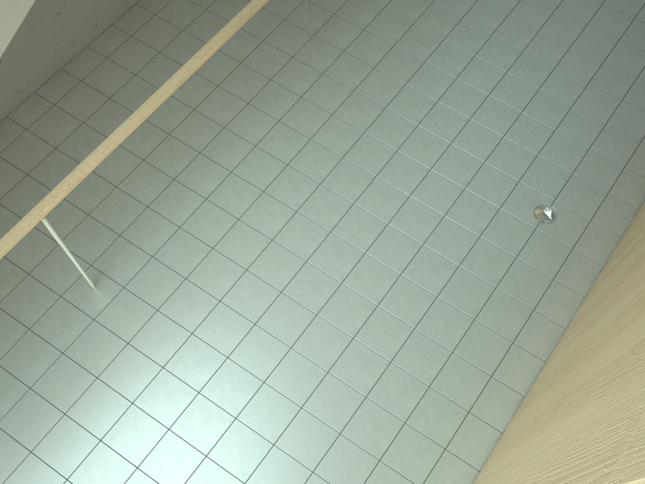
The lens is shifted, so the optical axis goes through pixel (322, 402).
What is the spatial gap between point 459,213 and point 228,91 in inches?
87.9

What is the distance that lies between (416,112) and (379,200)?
960 millimetres

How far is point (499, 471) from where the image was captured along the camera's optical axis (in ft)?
9.85

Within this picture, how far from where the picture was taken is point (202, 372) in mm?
3768

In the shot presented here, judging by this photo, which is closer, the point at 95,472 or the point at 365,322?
the point at 95,472

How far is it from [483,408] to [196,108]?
3.41m

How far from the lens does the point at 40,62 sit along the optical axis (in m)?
4.41

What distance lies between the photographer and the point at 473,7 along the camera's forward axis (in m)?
4.94

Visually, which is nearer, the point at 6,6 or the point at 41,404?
the point at 6,6

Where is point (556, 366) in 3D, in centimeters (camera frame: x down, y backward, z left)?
(-23, -337, -147)

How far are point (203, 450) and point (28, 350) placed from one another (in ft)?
4.82

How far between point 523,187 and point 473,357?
1586 mm

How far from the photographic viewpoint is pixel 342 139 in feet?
14.5

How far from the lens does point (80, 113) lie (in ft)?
14.6

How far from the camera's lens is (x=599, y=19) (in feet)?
16.2

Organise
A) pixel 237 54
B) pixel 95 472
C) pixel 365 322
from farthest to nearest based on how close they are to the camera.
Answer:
pixel 237 54, pixel 365 322, pixel 95 472

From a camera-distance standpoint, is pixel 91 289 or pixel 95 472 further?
pixel 91 289

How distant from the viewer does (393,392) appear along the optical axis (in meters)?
3.75

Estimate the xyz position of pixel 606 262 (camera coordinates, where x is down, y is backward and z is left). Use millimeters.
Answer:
(-1071, -4101, -2179)

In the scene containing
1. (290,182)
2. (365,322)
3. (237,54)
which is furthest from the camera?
(237,54)

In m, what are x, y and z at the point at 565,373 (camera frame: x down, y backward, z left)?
(-0.16, -2.99, -1.36)

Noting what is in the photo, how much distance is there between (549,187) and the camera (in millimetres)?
4332

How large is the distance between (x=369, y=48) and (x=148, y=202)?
8.00 ft
